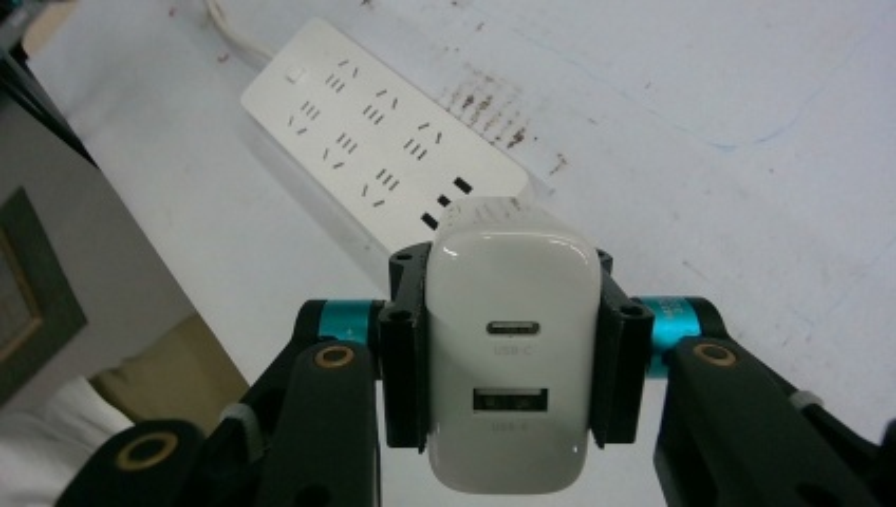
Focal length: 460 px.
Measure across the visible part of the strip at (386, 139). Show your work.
Physical span ≈ 11.5 cm
Endpoints: (309, 211), (429, 100)
Apparent span = √((429 - 309)² + (211 - 100)²) = 163 px
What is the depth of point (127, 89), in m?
0.420
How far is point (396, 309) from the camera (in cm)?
7.9
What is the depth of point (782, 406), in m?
0.059
